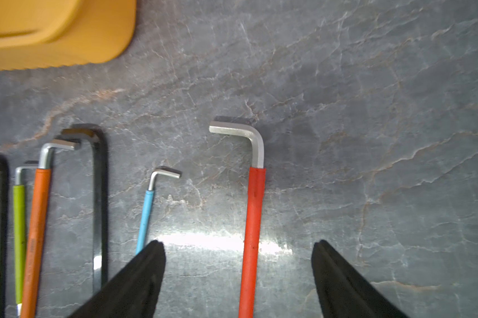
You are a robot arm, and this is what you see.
Query: does the gripper's pointing line pass within 0.02m of the red-sleeved L-shaped steel hex key located at 252,229
Result: no
Query: Give the along-axis distance from the fingertip plane to the red-sleeved L-shaped steel hex key located at 252,229. Answer in m. A rough figure will do.
Result: 0.05
